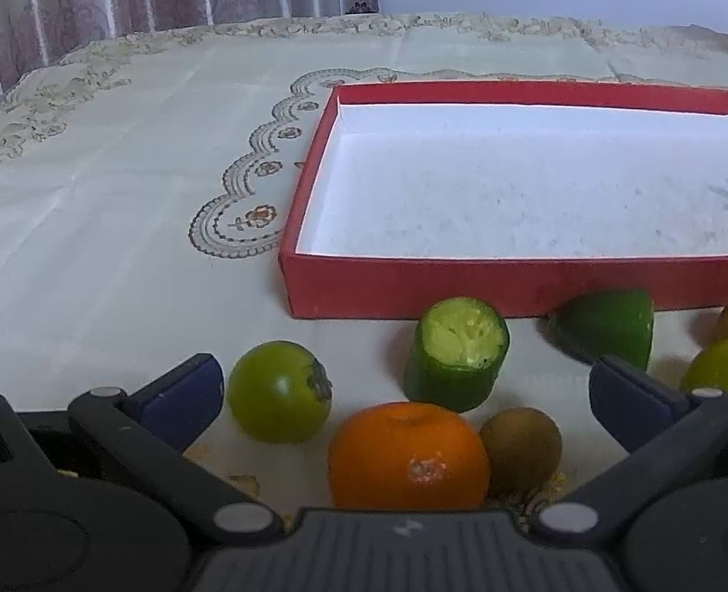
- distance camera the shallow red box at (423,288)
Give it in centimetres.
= 21.3
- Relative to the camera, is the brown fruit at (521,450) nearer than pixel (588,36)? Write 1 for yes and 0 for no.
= 1
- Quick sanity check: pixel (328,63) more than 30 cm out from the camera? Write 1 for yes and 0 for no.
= 1
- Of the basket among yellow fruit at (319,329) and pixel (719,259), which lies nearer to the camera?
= Can't see any basket among yellow fruit.
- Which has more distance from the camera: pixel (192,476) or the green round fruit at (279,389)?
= green round fruit at (279,389)
